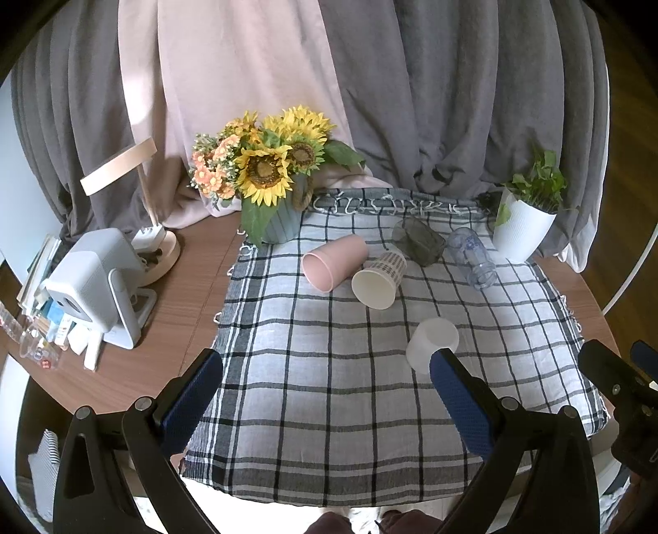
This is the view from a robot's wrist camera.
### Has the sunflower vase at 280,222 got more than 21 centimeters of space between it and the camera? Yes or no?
Yes

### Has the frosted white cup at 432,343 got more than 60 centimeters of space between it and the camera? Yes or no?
No

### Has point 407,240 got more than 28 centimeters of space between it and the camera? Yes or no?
Yes

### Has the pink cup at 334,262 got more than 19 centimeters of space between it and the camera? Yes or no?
Yes

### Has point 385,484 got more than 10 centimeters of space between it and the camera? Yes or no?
Yes

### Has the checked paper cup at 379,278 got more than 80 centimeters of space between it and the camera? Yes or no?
No

